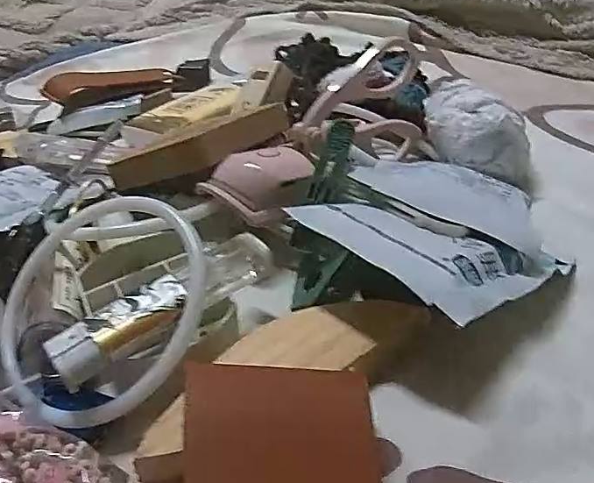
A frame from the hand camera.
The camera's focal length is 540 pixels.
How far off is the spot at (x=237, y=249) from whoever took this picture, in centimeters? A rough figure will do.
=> approx. 18 centimeters
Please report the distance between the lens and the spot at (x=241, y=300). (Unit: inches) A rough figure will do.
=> approx. 8 inches
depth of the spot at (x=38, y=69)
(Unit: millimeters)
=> approx. 573 millimeters
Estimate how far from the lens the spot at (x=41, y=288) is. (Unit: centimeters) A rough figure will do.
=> approx. 18 centimeters
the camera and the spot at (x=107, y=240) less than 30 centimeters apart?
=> yep
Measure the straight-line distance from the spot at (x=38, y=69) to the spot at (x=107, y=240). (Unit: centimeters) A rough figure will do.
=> approx. 49 centimeters
